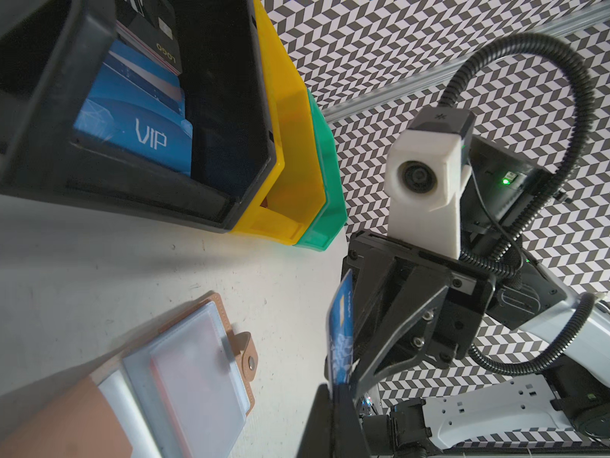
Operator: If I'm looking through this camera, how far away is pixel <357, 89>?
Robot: 0.811m.
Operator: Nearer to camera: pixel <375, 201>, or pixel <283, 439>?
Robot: Pixel <283, 439>.
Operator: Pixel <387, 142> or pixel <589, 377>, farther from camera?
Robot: Pixel <387, 142>.
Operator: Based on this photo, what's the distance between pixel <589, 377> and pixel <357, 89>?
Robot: 0.795m.
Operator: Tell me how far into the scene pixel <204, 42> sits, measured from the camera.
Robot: 0.220m.
